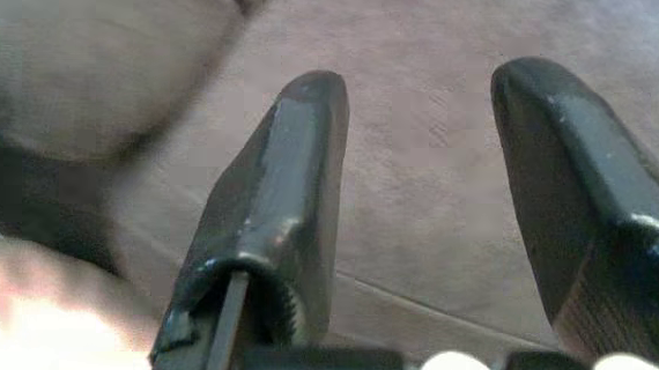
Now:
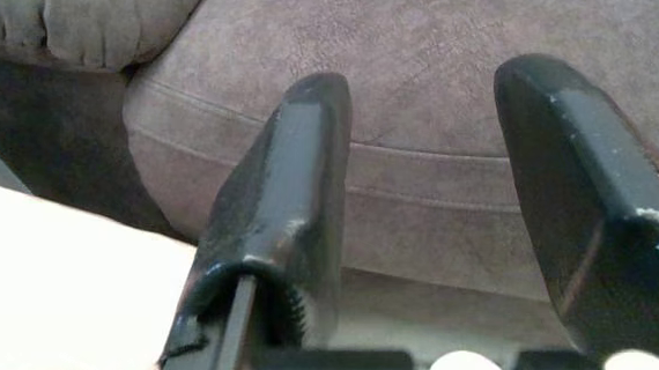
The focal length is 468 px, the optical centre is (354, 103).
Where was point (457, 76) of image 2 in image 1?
hidden
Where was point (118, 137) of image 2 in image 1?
[100, 212]
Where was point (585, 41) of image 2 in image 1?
out of view
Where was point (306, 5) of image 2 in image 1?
[375, 85]
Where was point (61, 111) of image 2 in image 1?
[28, 166]
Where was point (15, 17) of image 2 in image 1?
out of view
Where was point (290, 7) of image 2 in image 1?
[352, 84]
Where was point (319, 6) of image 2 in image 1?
[393, 91]
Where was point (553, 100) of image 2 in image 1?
on the gripper
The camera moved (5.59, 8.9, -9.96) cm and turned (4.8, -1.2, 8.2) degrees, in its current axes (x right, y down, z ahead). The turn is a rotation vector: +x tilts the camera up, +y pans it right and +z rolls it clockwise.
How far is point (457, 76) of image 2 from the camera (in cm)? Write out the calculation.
Match in image 1: hidden, so can't triangulate
Depth by eye ≈ 31.6 cm
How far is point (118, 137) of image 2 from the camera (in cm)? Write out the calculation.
Match in image 1: (100, 212)
Lens distortion: small
With the camera's turn undone = (100, 212) rotated by (-4.8, 1.2, -8.2) degrees = (127, 288)
Disparity in y = 288 − 137 = 151 px
Pixels from centre = 288 − 103 = 185 px
Depth = (focal length × move down − pixels from centre × move ahead) / disparity = (468 × 8.9 − 185 × (-9.96)) / 151 = (4165.2 − (-1842.6)) / 151 = 6007.8 / 151 = 39.8 cm
